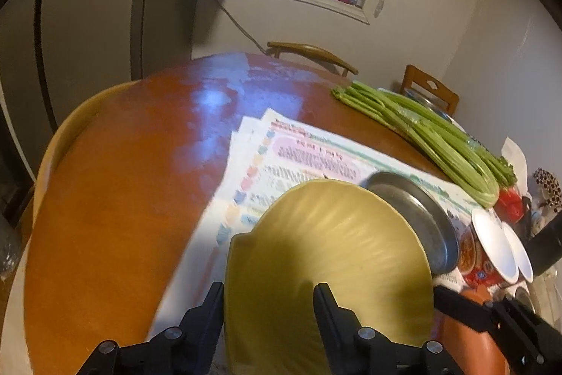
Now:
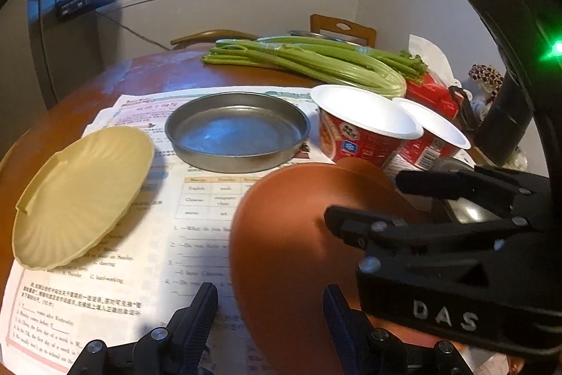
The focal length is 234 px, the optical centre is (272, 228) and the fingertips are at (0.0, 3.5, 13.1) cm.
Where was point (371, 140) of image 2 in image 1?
[495, 277]
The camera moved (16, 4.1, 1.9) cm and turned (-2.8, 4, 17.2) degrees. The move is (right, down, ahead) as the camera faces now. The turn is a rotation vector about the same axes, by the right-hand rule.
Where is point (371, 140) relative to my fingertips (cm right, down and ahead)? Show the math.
Same point in image 1: (495, 277)
Lens distortion: too large to triangulate
Depth ≈ 15.8 cm
Right of the camera ≈ 7.5 cm
Down from the camera ≈ -6.7 cm
From the fingertips = (right, down, depth) - fingertips = (7.5, -6.7, 15.8) - (0.0, 3.5, 13.1) = (7.5, -10.2, 2.7) cm
Between the fingers? no
